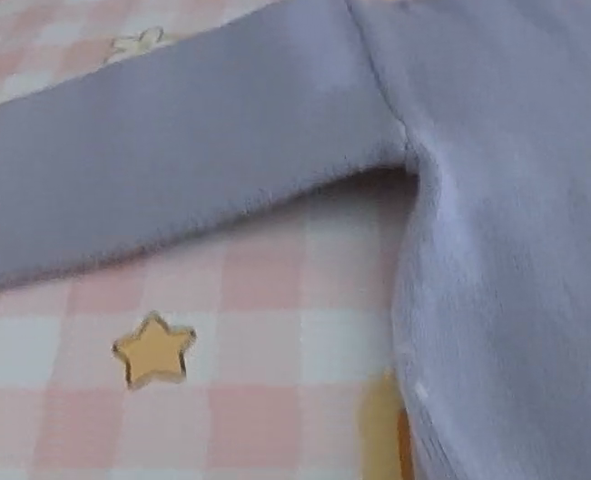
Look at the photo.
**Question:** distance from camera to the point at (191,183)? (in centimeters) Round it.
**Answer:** The point at (191,183) has a depth from the camera of 25cm.

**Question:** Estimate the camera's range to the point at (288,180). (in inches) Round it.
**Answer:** From the lens, the point at (288,180) is about 9in away.

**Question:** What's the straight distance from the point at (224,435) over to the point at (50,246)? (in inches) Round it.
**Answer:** The point at (50,246) lies at a distance from the point at (224,435) of about 4in.

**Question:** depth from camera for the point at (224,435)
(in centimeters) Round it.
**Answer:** The depth of the point at (224,435) is 18cm.

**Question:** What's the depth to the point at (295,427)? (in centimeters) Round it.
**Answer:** In this image, the depth of the point at (295,427) is roughly 18cm.

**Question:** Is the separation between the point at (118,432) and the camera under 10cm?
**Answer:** Nope

